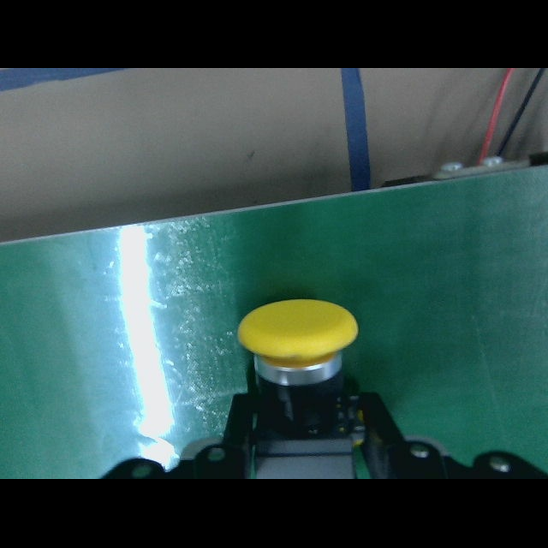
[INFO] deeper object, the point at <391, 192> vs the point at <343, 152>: The point at <343, 152>.
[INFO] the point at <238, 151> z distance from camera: 211 millimetres.
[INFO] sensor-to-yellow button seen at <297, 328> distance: 135 millimetres.
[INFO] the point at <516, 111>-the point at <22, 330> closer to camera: The point at <22, 330>.
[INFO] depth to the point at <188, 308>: 155 millimetres.
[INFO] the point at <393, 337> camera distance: 153 millimetres.
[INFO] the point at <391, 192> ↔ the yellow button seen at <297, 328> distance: 59 millimetres.
